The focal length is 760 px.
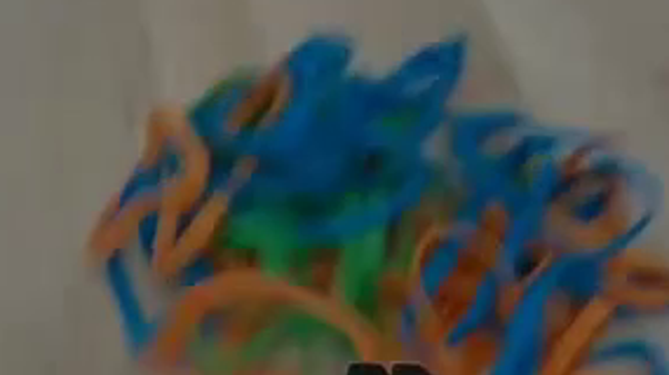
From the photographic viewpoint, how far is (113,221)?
264 millimetres

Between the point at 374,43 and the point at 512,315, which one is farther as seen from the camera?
the point at 374,43

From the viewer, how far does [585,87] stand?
0.908 ft

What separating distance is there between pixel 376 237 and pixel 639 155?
9.9cm

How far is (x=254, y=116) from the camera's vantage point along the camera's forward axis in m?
0.249

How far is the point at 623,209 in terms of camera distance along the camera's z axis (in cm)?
24.4

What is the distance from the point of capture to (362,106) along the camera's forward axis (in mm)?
246

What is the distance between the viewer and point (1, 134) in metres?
0.304

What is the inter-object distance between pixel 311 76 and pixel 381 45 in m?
0.059

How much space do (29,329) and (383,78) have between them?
151 millimetres

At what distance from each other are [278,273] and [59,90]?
13.8cm

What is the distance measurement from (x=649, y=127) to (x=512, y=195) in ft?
0.208

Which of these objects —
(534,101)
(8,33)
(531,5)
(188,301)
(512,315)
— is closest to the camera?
(512,315)

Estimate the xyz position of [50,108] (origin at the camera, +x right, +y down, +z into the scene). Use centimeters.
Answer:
(-11.3, -3.1, 30.7)

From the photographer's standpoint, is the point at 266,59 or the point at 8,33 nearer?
the point at 266,59

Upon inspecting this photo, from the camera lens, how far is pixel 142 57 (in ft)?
1.025

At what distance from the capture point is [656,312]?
23.2 centimetres

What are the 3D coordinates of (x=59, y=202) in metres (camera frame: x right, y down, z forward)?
(-0.103, 0.006, 0.285)

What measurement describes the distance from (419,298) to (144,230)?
0.318 ft

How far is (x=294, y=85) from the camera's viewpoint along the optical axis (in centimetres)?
24.7

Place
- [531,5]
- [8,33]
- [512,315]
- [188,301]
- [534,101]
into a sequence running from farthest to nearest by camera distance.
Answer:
[8,33] > [531,5] > [534,101] > [188,301] > [512,315]

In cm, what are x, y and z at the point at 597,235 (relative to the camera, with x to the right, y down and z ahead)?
(8.2, 1.5, 23.6)

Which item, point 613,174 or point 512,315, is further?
point 613,174
